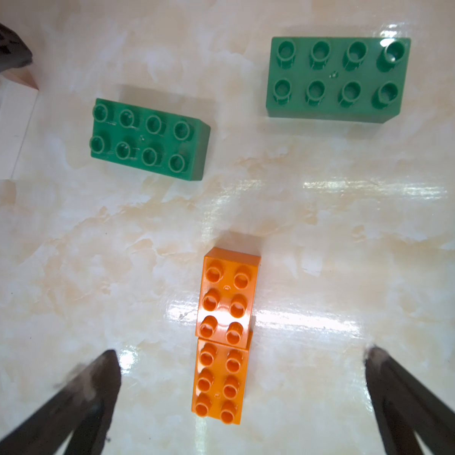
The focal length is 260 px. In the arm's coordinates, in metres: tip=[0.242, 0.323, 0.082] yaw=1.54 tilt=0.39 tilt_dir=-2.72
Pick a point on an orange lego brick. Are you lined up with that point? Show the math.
Orange lego brick: pixel (221, 362)
Going straight down, the gripper lands at: (255, 307)
Error right in the picture ≈ -0.021 m
Error up in the picture ≈ -0.034 m
Picture right, in the arm's axes = (cos(yaw), sin(yaw)) = (cos(1.54), sin(1.54)) = (0.031, 1.000)
Picture up, in the arm's axes = (-sin(yaw), cos(yaw)) = (-1.000, 0.031)
Move = error right * picture right + error up * picture up = -0.021 * (0.031, 1.000) + (-0.034) * (-1.000, 0.031) = (0.033, -0.022) m
Target = tip + move = (0.242, 0.323) + (0.033, -0.022) = (0.275, 0.301) m
Length of the move = sqrt(0.033^2 + (-0.022)^2) = 0.040 m
Lined up (within 0.02 m)? 0.040 >= 0.02, so no
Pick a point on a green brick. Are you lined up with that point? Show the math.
Green brick: pixel (333, 78)
Going straight down, the gripper lands at: (255, 307)
Error right in the picture ≈ 0.037 m
Error up in the picture ≈ 0.112 m
Picture right, in the arm's axes = (cos(yaw), sin(yaw)) = (cos(1.54), sin(1.54)) = (0.031, 1.000)
Picture up, in the arm's axes = (-sin(yaw), cos(yaw)) = (-1.000, 0.031)
Move = error right * picture right + error up * picture up = 0.037 * (0.031, 1.000) + 0.112 * (-1.000, 0.031) = (-0.111, 0.040) m
Target = tip + move = (0.242, 0.323) + (-0.111, 0.040) = (0.131, 0.363) m
Length of the move = sqrt((-0.111)^2 + 0.040^2) = 0.118 m
Lined up (within 0.02 m)? 0.118 >= 0.02, so no
